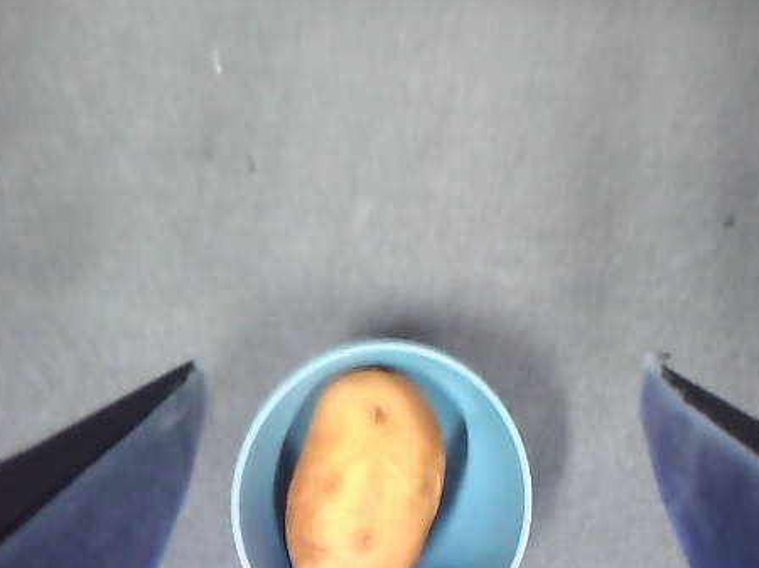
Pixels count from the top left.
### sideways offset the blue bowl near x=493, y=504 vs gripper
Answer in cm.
It's 2.6 cm to the right.

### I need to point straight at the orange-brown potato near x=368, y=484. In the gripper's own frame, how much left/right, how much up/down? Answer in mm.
Move 25 mm to the left and 126 mm down.

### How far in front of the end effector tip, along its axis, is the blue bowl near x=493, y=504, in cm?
Approx. 14.4 cm.

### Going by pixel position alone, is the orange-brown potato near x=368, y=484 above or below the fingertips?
In the photo, the orange-brown potato near x=368, y=484 is below the fingertips.

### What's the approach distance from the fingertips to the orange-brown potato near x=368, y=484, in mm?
Estimated 126 mm.

